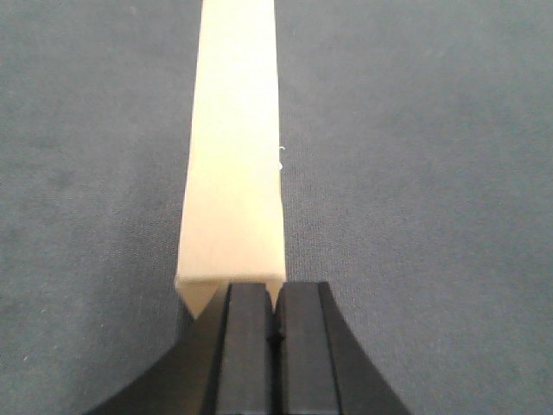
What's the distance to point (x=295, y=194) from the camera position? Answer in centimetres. 42 cm
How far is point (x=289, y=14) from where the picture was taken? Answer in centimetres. 58 cm
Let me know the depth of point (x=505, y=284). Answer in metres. 0.39 m
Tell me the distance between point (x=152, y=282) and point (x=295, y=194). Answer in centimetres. 16 cm
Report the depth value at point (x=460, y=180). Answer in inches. 18 in
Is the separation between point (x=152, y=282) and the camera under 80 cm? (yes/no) yes
